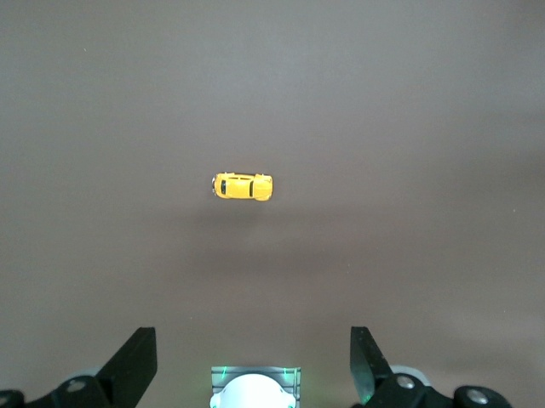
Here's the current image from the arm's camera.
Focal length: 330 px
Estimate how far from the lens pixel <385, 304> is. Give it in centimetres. 68.3 centimetres
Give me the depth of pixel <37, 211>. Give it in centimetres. 62.0 centimetres
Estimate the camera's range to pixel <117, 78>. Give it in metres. 0.562 metres
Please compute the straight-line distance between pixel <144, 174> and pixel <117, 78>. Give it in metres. 0.169 metres
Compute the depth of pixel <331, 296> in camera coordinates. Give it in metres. 0.676 metres
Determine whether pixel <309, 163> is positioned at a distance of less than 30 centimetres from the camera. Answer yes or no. No
